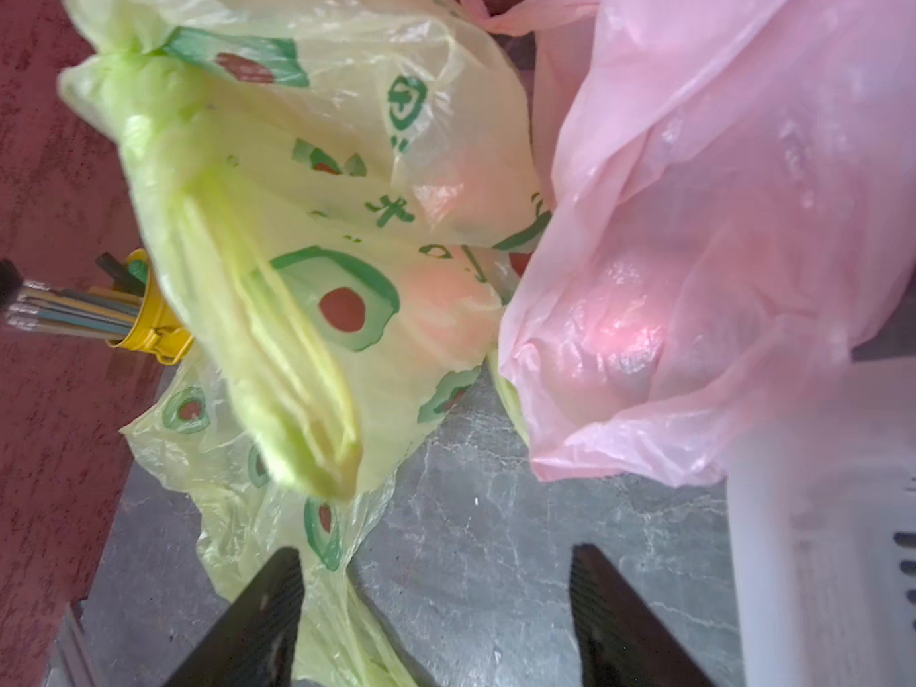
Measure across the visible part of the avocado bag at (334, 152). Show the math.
True size ≈ 13.9 cm
Edges: (148, 249), (509, 63)
Size in the image = √((509 − 148)² + (249 − 63)²) = 406 px
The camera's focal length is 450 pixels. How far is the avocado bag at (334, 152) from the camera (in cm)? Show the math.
Distance from the camera = focal length × true size / size in the image = 450 × 13.9 / 406 = 15.4 cm
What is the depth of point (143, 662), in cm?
47.3
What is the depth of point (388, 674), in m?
0.292
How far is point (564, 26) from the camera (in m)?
0.193
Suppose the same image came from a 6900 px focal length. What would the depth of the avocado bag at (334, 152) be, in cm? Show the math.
Distance from the camera = focal length × true size / size in the image = 6900 × 13.9 / 406 = 236.2 cm
